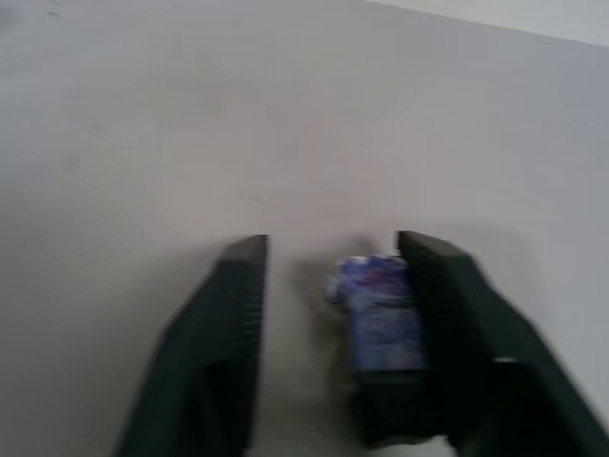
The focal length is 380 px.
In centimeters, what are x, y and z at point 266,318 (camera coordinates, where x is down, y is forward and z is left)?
(2.2, 9.4, 0.8)

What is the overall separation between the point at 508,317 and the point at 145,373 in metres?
0.067

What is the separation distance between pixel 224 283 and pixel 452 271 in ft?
0.146

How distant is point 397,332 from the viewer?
0.081m

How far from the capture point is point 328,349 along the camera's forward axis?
0.094 m

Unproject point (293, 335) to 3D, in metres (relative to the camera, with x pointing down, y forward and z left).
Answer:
(0.027, 0.093, 0.001)

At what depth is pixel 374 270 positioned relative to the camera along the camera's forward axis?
0.301 ft

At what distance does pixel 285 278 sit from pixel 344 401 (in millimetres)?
33

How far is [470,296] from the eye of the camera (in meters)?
0.068

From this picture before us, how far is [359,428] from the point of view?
82mm

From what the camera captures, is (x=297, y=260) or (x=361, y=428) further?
(x=297, y=260)

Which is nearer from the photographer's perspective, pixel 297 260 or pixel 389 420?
pixel 389 420

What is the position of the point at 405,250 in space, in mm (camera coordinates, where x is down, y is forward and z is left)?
(6, 93, -27)

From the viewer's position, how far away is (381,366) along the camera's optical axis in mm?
76

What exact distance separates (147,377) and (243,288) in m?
0.022

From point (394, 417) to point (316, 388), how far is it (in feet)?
0.066

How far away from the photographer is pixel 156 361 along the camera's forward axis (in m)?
0.063

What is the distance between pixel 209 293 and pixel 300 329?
0.107 ft

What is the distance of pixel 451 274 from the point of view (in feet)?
0.239

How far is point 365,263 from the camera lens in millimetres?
93

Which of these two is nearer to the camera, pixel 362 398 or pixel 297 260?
pixel 362 398
